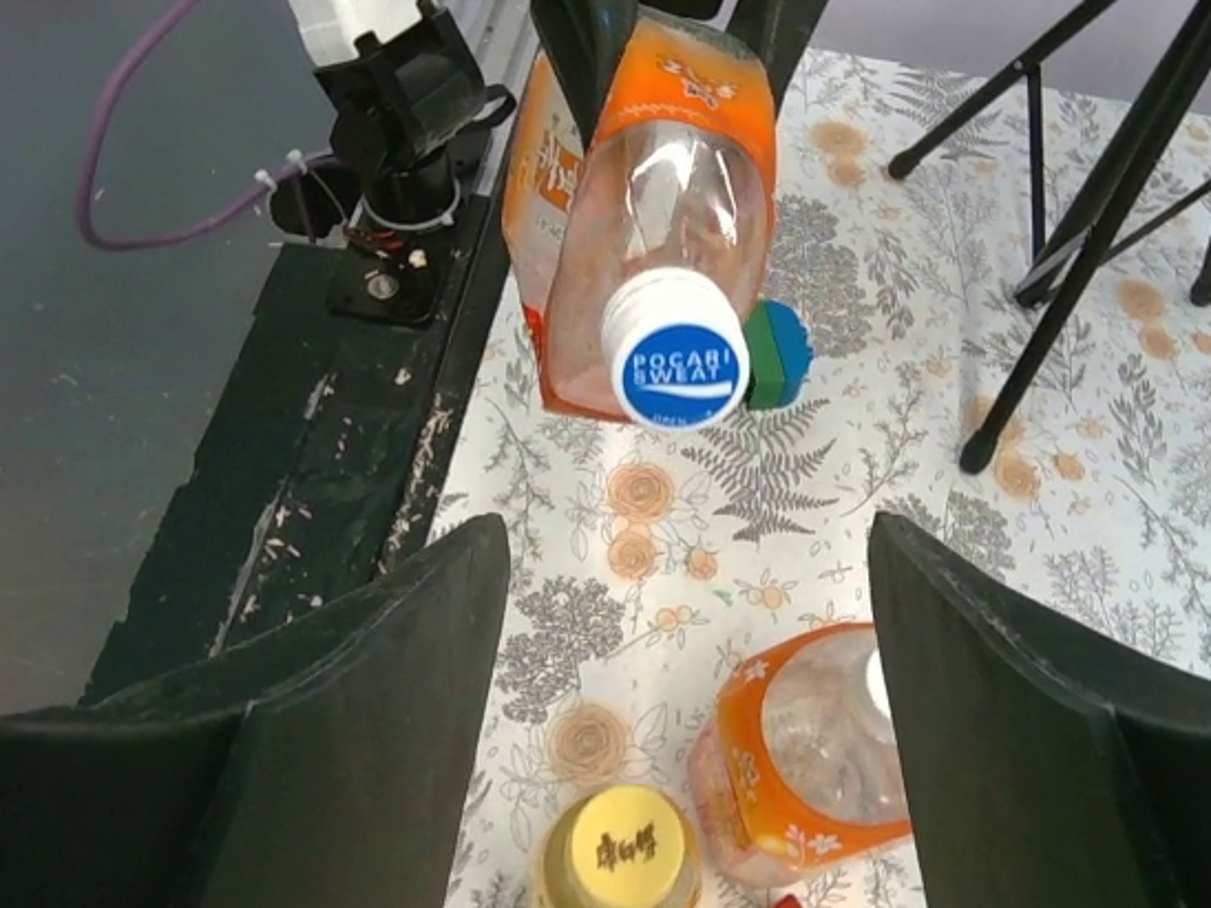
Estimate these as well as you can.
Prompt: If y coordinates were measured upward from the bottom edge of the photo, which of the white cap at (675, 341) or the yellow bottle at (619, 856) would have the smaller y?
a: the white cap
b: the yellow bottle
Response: b

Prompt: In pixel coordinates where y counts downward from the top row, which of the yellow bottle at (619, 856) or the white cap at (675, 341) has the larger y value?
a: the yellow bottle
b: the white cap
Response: a

